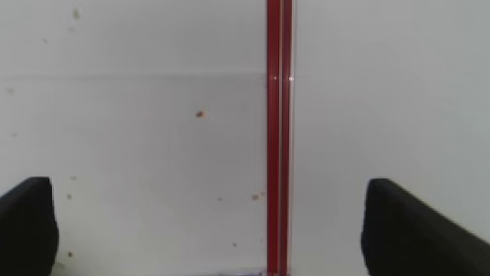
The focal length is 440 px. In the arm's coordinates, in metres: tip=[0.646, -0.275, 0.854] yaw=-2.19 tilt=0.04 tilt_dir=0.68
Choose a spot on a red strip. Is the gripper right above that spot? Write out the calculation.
Red strip: pixel (280, 67)
Going straight down, the gripper lands at: (216, 94)
Offset right in the picture ≈ 0.027 m
Offset up in the picture ≈ 0.013 m
Picture right, in the arm's axes = (cos(yaw), sin(yaw)) = (cos(-2.19), sin(-2.19)) = (-0.580, -0.814)
Picture up, in the arm's axes = (-sin(yaw), cos(yaw)) = (0.814, -0.580)
Move = offset right · picture right + offset up · picture up = 0.027 · (-0.580, -0.814) + 0.013 · (0.814, -0.580) = (-0.005, -0.030) m
Goal = tip + move = (0.646, -0.275) + (-0.005, -0.030) = (0.641, -0.305) m
Distance to move = √((-0.005)² + (-0.030)²) = 0.030 m
Lined up (within 0.02 m)? 0.030 ≥ 0.02, so no
